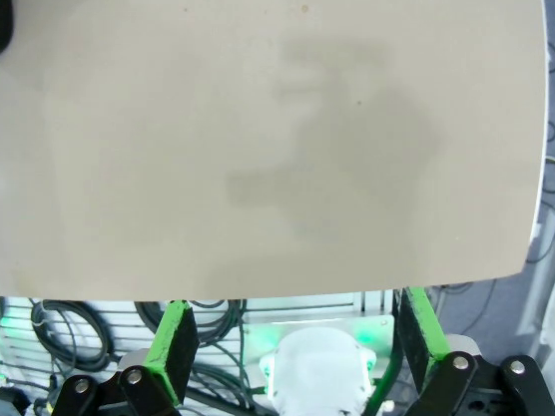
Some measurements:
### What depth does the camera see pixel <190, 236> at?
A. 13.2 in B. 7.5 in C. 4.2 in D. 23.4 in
A.

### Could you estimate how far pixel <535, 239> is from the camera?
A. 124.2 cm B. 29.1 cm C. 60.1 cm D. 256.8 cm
A.

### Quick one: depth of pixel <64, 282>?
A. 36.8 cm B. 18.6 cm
A.

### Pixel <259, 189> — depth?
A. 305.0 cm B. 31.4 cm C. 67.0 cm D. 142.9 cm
B.

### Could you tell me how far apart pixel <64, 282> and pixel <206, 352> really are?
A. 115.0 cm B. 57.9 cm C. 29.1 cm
C.

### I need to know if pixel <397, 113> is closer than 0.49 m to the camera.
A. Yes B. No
A.

